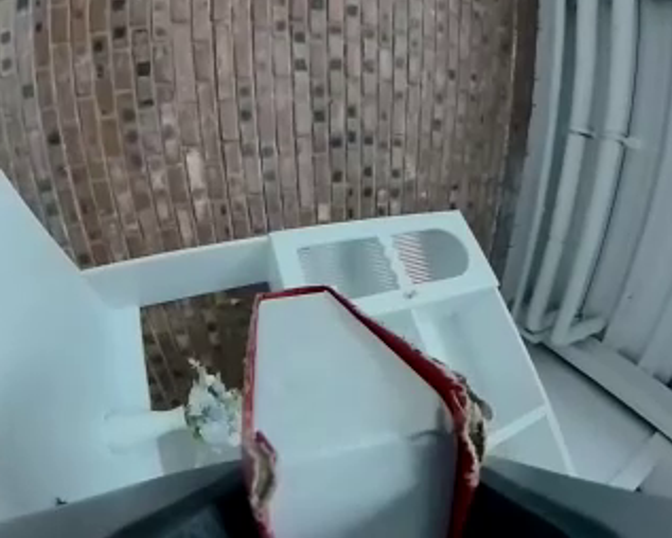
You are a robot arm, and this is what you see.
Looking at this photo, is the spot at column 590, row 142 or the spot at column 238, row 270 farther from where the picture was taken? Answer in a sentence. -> Between the spot at column 238, row 270 and the spot at column 590, row 142, the one that lies farther from the camera is the spot at column 590, row 142.
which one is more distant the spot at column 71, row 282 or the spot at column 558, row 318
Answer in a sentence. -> Of the spot at column 71, row 282 and the spot at column 558, row 318, the camera is farther from the spot at column 558, row 318.
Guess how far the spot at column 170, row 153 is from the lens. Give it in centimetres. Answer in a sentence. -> In this image, the depth of the spot at column 170, row 153 is roughly 103.0 centimetres.
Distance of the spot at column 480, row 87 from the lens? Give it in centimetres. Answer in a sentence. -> The spot at column 480, row 87 sits 128.9 centimetres from the camera.
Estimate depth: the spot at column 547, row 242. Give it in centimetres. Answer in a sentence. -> The camera's distance to the spot at column 547, row 242 comes out to 141.7 centimetres.
